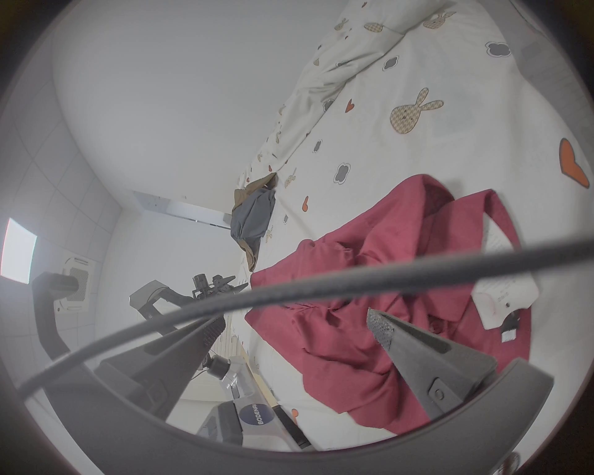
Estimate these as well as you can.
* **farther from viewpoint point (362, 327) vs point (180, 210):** Point (180, 210).
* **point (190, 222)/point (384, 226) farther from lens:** Point (190, 222).
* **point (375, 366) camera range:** 4.1 inches.
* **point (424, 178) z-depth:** 4.1 inches.
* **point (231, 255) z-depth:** 122.1 inches.
